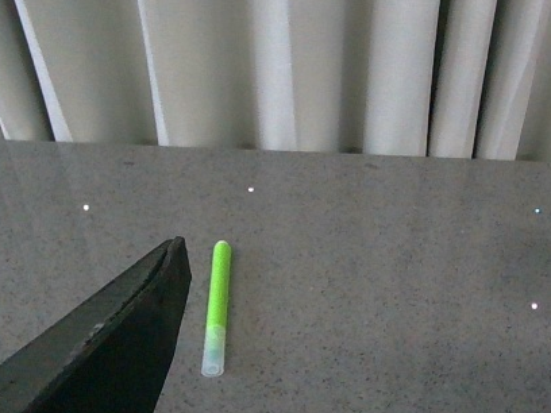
From the tips of the fingers, how far forward along the approach axis is the green marker?
(A) 23 cm
(B) 15 cm
(C) 10 cm

A

Sideways distance, fingertips to the green marker?
(A) left 12 cm
(B) right 12 cm

A

End effector frame, image vertical: up or down toward the green marker?
(A) up
(B) down

B

